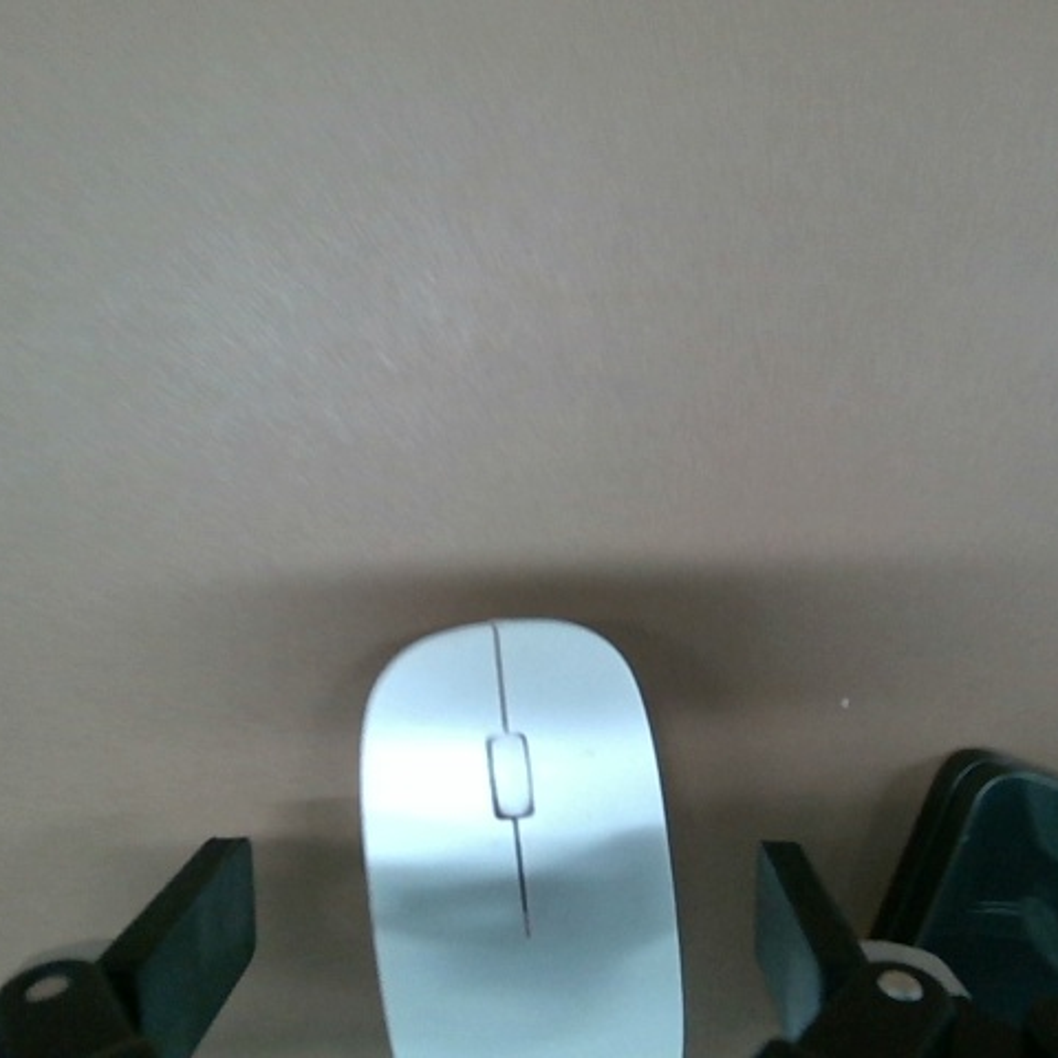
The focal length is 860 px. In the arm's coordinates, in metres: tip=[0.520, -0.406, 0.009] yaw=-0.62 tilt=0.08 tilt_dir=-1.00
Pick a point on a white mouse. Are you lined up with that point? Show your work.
White mouse: at (516, 860)
Going straight down, the gripper lands at: (506, 861)
Offset right in the image ~ 0.002 m
Offset up in the image ~ 0.001 m
Image right, in the arm's axes = (cos(yaw), sin(yaw)) = (cos(-0.62), sin(-0.62)) = (0.814, -0.581)
Image up, in the arm's axes = (-sin(yaw), cos(yaw)) = (0.581, 0.814)
Move = offset right * image right + offset up * image up = 0.002 * (0.814, -0.581) + 0.001 * (0.581, 0.814) = (0.002, 0.000) m
New position = tip + move = (0.520, -0.406) + (0.002, 0.000) = (0.522, -0.406) m
Distance to move = sqrt(0.002**2 + 0.000**2) = 0.002 m
Lined up (within 0.02 m)? 0.002 < 0.02, so yes
